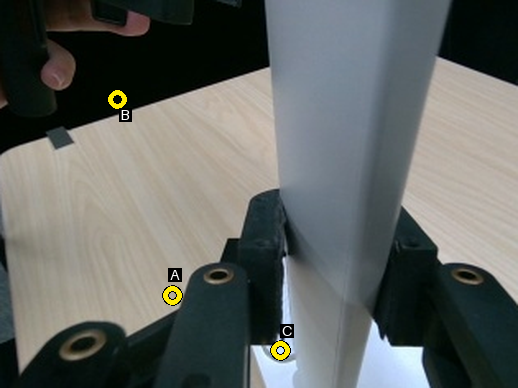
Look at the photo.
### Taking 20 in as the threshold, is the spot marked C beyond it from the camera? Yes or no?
No

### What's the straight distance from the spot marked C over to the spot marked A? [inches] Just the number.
3.6

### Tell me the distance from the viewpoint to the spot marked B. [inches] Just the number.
43.6

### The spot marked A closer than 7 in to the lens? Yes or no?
No

